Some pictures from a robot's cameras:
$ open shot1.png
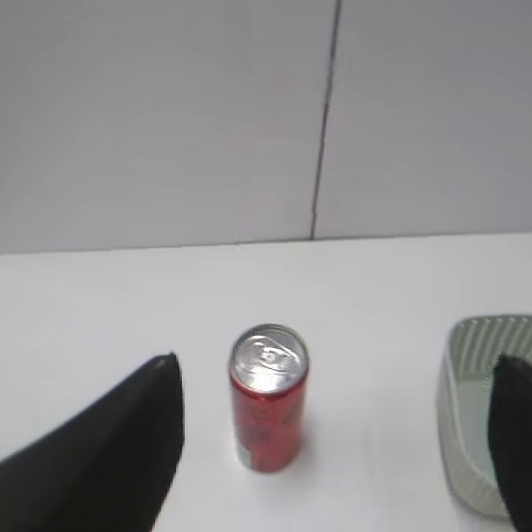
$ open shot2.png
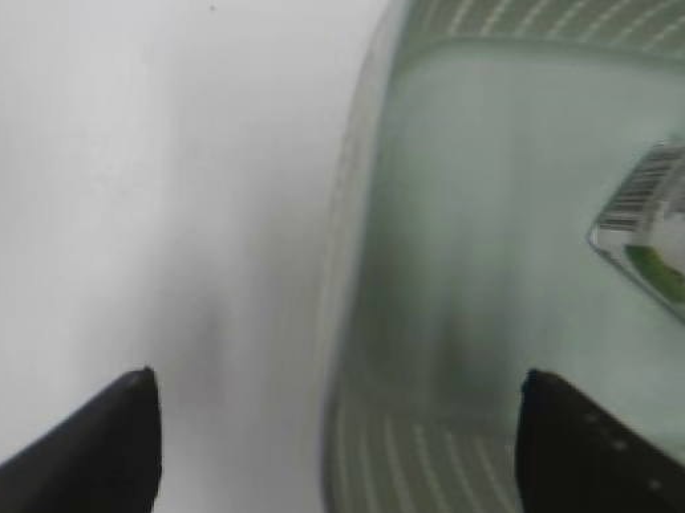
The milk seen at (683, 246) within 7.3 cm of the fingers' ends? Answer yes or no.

No

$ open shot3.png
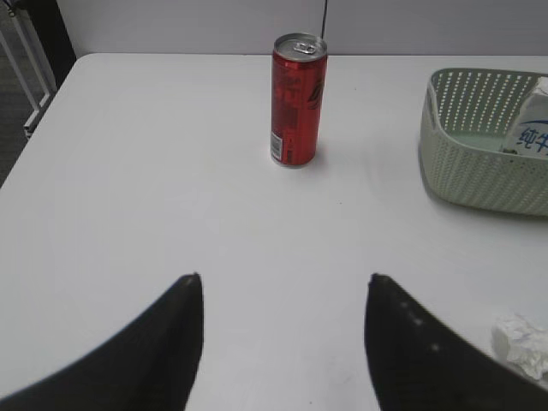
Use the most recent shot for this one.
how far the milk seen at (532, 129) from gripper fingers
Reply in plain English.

Straight-line range from the fingertips to the milk seen at (532, 129): 44.7 cm.

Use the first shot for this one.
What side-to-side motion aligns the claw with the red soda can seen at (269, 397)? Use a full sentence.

Laterally, the red soda can seen at (269, 397) lies away from the gripper tips by 4.1 cm to the left.

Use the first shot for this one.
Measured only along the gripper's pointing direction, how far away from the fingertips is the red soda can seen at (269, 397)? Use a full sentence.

The fingertips would draw even with the red soda can seen at (269, 397) after a forward move of 20.2 cm.

